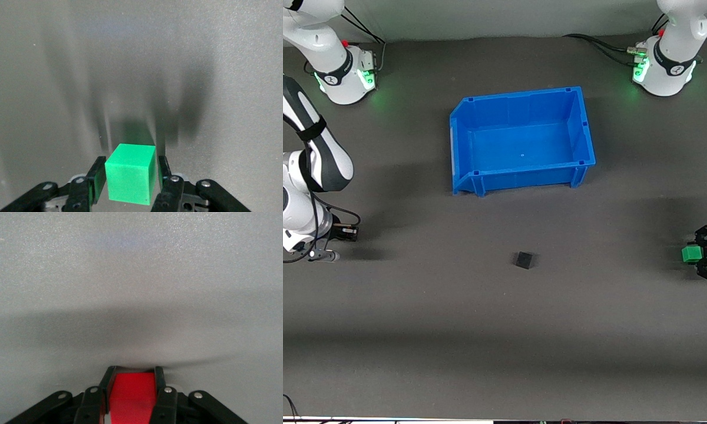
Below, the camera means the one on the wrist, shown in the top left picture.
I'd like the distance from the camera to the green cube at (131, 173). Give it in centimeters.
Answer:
About 13cm.
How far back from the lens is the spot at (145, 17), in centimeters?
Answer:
About 13cm.
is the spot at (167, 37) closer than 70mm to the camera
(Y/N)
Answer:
N.
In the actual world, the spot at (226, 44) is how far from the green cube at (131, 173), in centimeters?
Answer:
About 12cm.
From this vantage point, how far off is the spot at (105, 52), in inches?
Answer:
About 6in.
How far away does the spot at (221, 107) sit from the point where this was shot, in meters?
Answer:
About 0.14m.
